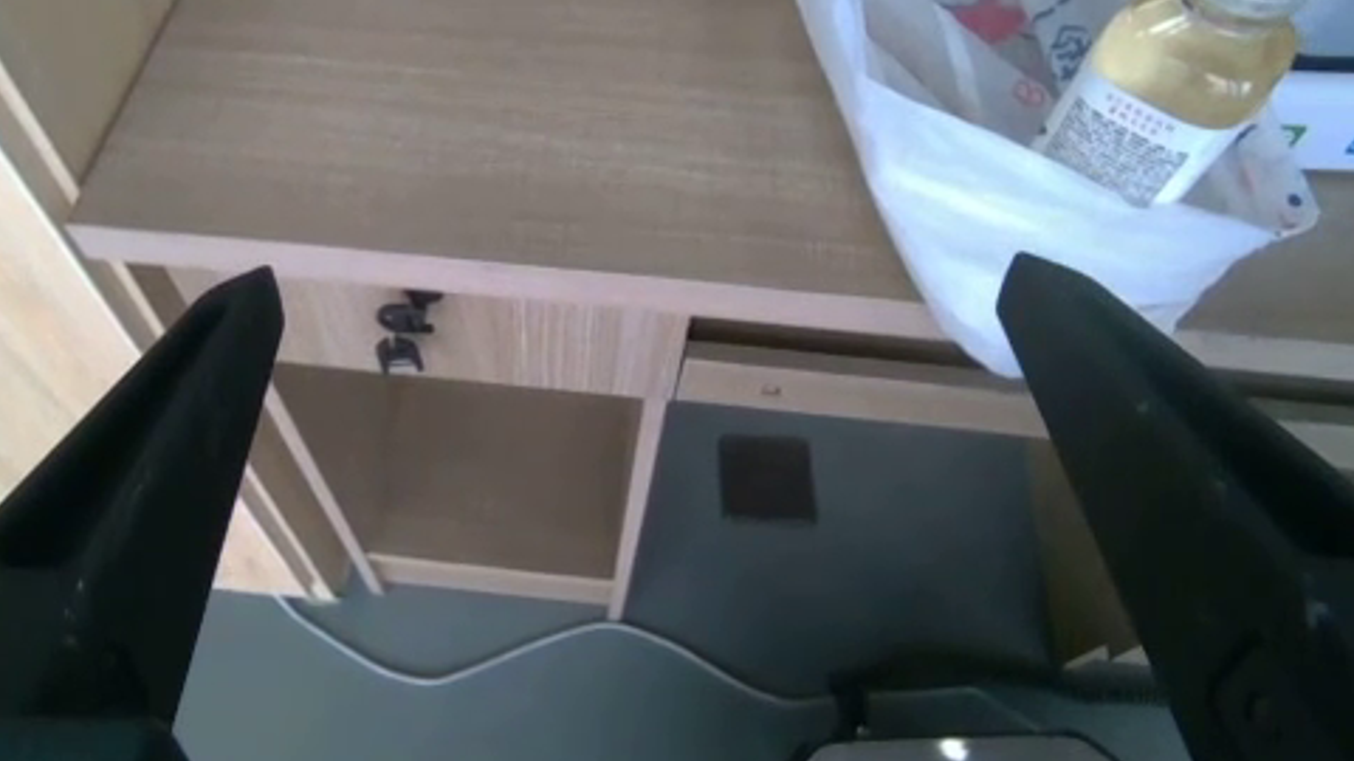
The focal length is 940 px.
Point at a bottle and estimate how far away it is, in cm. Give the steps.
Position in the image: (1191, 52)
Opposite edges: (1129, 3), (1267, 96)
Size in pixels = sqrt((1267 - 1129)**2 + (96 - 3)**2) = 166 px
True size ~ 5.7 cm
Distance from the camera = focal length * true size / size in pixels = 940 * 5.7 / 166 = 32.3 cm
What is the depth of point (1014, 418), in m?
0.55
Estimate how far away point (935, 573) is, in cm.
106.9
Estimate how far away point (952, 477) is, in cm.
113.4
